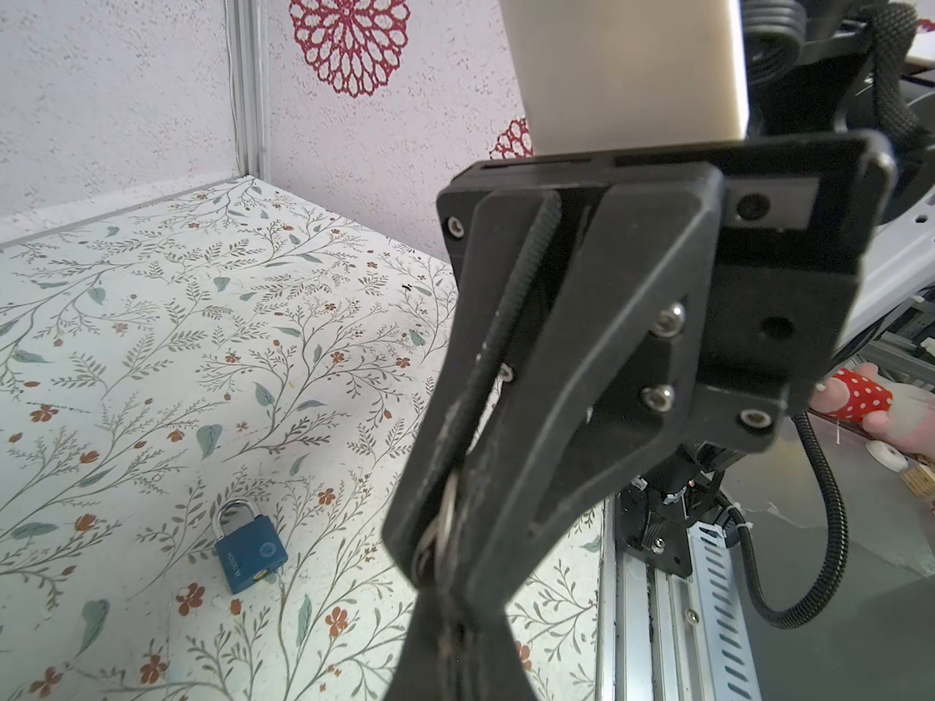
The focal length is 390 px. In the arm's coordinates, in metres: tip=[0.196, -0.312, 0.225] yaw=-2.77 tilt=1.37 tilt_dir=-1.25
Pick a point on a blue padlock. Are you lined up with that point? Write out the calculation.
Blue padlock: at (251, 550)
Going straight down, the gripper lands at: (453, 573)
Offset right in the picture ≈ -0.093 m
Offset up in the picture ≈ 0.093 m
Picture right, in the arm's axes = (cos(yaw), sin(yaw)) = (cos(-2.77), sin(-2.77)) = (-0.932, -0.363)
Picture up, in the arm's axes = (-sin(yaw), cos(yaw)) = (0.363, -0.932)
Move = offset right * picture right + offset up * picture up = -0.093 * (-0.932, -0.363) + 0.093 * (0.363, -0.932) = (0.120, -0.053) m
Goal = tip + move = (0.196, -0.312) + (0.120, -0.053) = (0.316, -0.365) m
Distance to move = sqrt(0.120^2 + (-0.053)^2) = 0.131 m
Lined up (within 0.02 m)? 0.131 >= 0.02, so no
